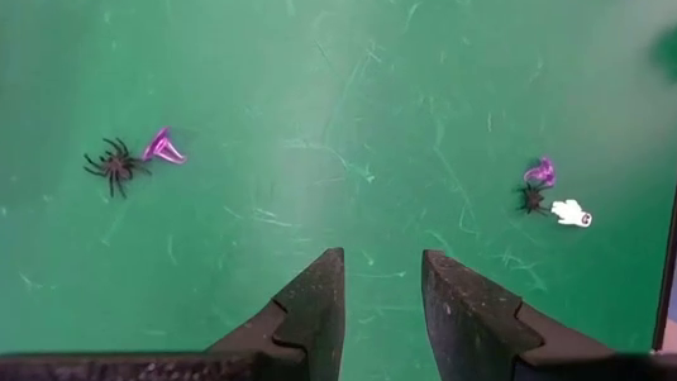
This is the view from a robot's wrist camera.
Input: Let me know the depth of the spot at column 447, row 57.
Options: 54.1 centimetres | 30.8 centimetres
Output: 30.8 centimetres
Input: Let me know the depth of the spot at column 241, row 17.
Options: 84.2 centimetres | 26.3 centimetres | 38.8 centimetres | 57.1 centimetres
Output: 26.3 centimetres
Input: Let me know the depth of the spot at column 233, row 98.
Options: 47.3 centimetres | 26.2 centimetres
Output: 26.2 centimetres
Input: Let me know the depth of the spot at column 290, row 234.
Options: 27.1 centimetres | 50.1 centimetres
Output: 27.1 centimetres
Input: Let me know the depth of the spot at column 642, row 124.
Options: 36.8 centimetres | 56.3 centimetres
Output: 36.8 centimetres
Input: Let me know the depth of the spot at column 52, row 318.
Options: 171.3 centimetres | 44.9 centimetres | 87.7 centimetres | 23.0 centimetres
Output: 23.0 centimetres
